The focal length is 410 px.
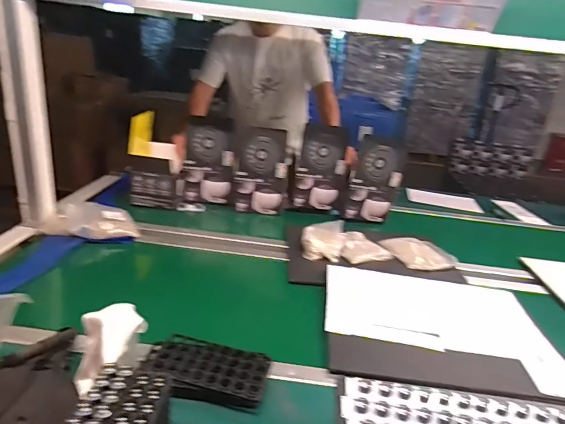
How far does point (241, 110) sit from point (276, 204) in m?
0.535

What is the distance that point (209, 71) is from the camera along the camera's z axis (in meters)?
1.631

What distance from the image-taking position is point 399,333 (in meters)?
0.855

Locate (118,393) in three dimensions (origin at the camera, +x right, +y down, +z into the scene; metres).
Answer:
(-0.219, 0.243, 0.547)

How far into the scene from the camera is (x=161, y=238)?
1.187 metres

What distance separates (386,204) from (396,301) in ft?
1.701

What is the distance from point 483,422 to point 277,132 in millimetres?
958

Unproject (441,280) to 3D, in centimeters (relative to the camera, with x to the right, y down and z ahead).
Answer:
(42.2, 18.2, 108.7)

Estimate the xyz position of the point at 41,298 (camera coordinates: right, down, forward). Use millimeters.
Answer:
(-709, 253, 1205)

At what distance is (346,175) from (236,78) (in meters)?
0.649

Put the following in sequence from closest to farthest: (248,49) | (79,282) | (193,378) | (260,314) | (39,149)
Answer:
(193,378), (39,149), (79,282), (260,314), (248,49)

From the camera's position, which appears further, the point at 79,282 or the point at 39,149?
the point at 79,282

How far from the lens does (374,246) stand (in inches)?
47.23

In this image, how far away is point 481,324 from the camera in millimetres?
899

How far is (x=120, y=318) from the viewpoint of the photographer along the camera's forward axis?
66.1 cm

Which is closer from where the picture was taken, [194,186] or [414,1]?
[414,1]

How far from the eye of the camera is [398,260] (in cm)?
114.7

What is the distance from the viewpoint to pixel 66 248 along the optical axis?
41.47 inches

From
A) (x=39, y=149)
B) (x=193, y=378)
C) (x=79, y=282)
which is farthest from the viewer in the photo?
(x=79, y=282)

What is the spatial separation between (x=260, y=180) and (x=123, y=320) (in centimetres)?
78.0

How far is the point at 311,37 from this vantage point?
63.81 inches

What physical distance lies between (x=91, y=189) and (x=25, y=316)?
485 mm

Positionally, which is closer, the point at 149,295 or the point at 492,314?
the point at 492,314
